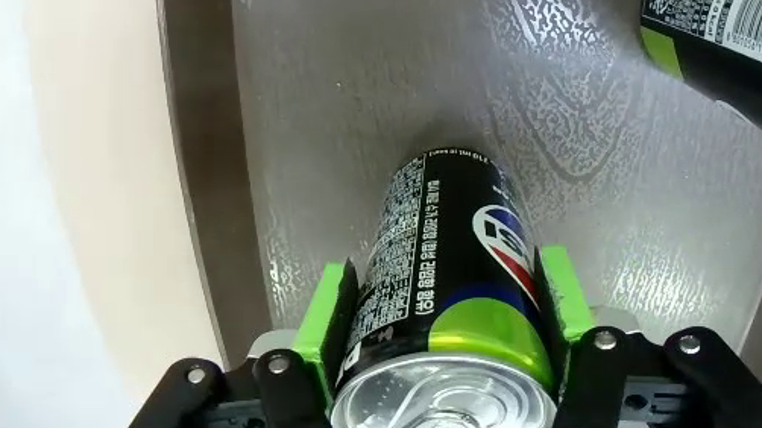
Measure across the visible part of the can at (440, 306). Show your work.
Actual size ≈ 4.1 cm
Edges: (355, 312), (537, 301)
Apparent size = √((537 - 355)² + (312 - 301)²) = 182 px
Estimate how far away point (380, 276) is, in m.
0.13
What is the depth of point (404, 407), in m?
0.10
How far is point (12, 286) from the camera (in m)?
0.25
